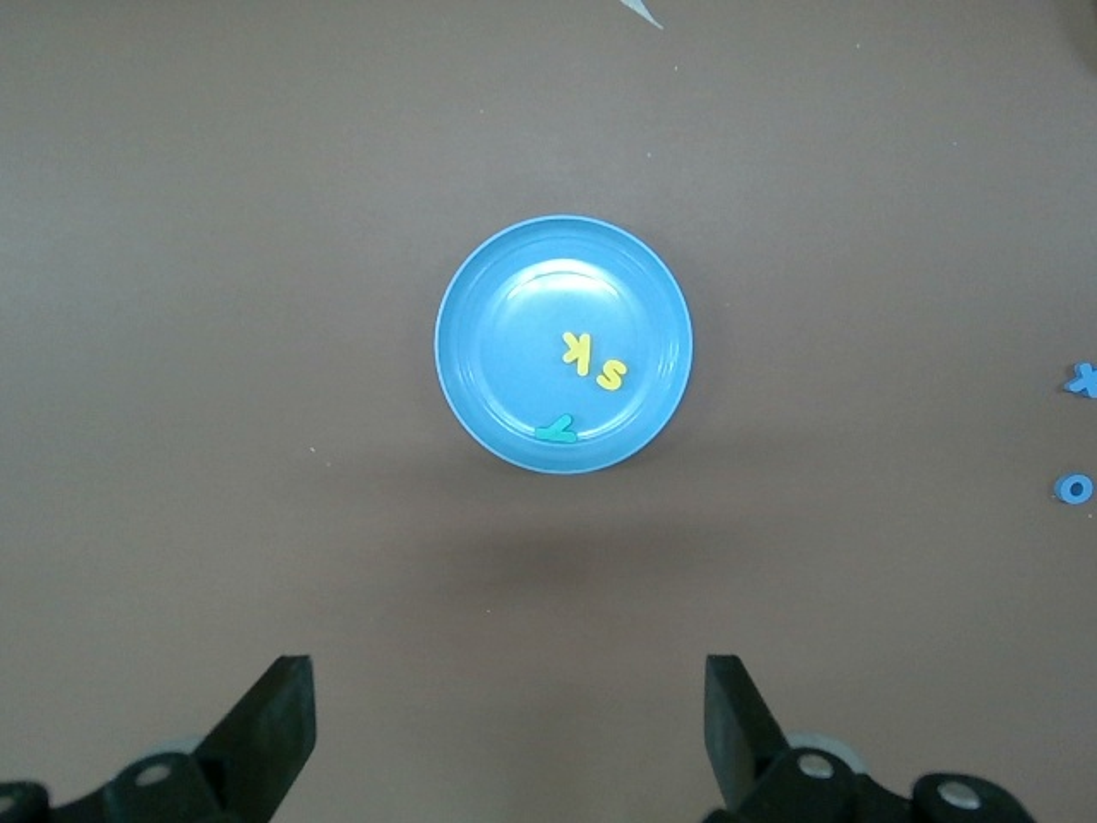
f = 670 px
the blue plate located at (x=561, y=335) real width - 20 cm.
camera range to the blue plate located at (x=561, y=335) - 52 cm.
